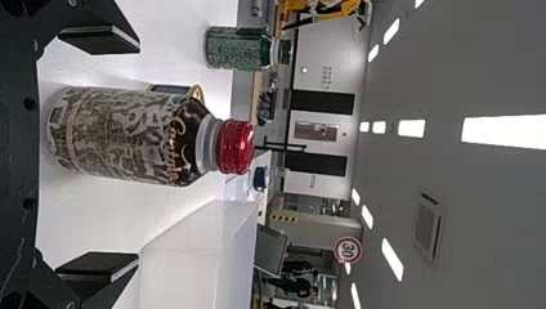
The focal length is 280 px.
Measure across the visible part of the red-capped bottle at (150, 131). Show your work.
Actual size ≈ 6.1 cm
Edge pixels: (145, 182), (154, 92)
Size in pixels = √((154 − 145)² + (182 − 92)²) = 90 px
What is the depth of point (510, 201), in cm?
236.9
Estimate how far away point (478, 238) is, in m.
2.760
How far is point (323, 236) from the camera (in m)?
8.301
